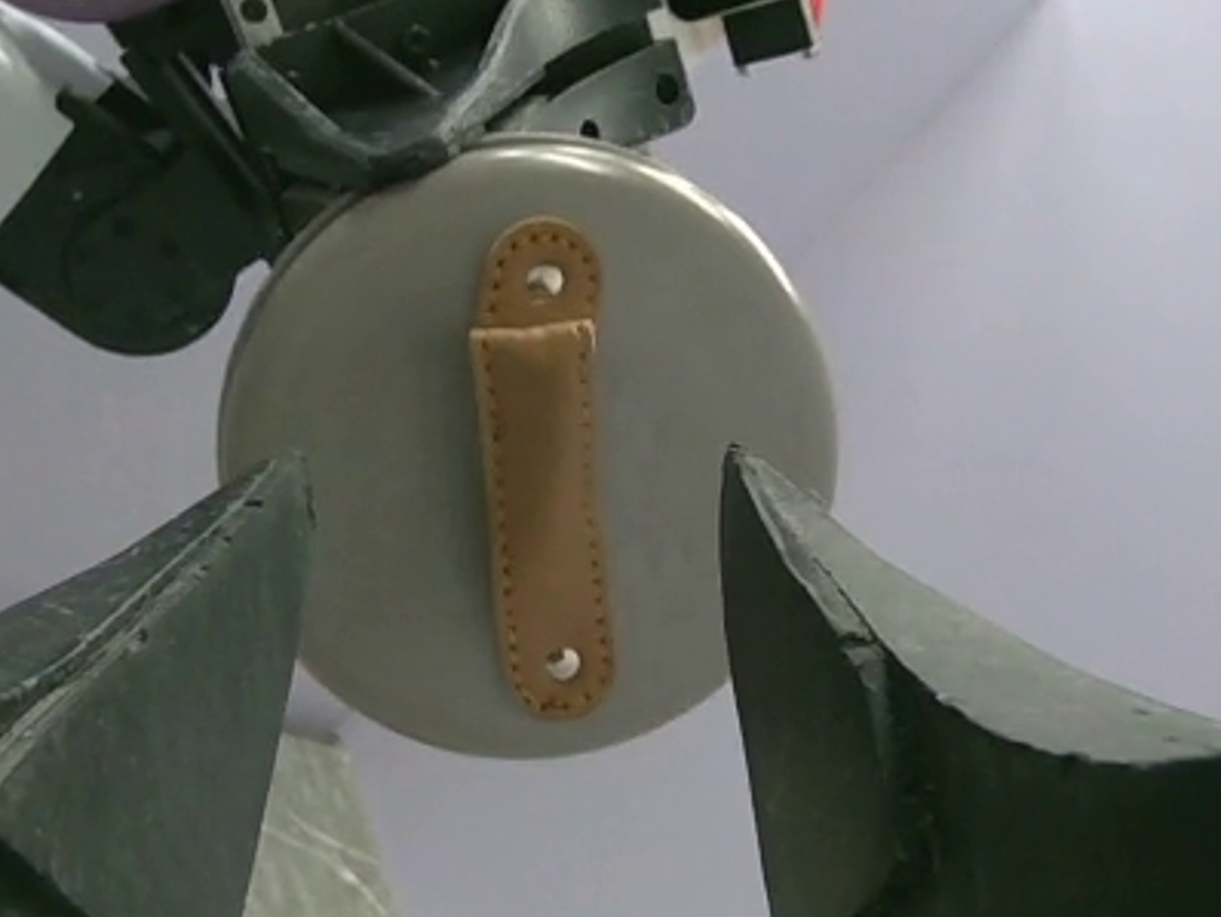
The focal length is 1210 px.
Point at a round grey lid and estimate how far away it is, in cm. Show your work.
Location: (354, 369)
Endpoints: (416, 180), (661, 723)
Span in the image = sqrt((661 - 416)^2 + (723 - 180)^2) = 596 px
Physical span: about 10.0 cm
Distance from the camera = focal length * physical span / span in the image = 1210 * 10.0 / 596 = 20.3 cm
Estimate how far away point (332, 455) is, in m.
0.193
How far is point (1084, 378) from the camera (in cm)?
77.6
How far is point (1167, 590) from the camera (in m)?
0.686
